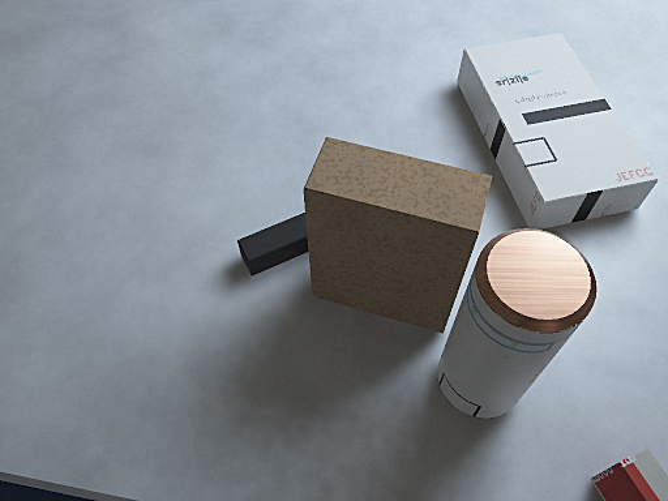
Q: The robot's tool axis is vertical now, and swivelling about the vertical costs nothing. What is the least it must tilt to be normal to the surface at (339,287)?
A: 90 deg
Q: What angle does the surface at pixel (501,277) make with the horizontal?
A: 0 deg
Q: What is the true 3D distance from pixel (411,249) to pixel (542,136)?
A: 179 millimetres
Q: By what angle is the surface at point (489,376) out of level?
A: 90 deg
